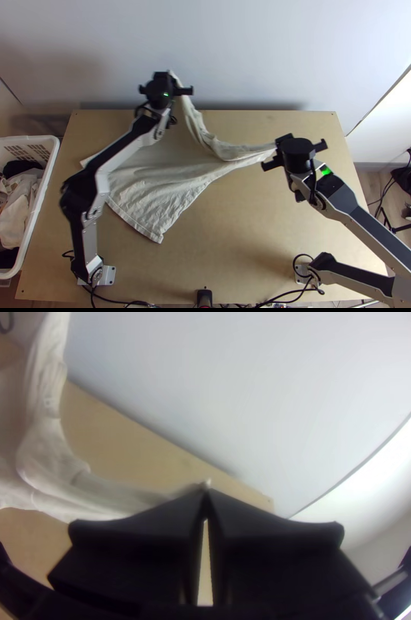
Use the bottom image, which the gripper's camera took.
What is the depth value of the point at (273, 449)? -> 62cm.
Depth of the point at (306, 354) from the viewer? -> 40cm.
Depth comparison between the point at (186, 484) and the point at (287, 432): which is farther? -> The point at (287, 432).
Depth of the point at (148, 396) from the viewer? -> 54cm.
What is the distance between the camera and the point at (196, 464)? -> 52cm.
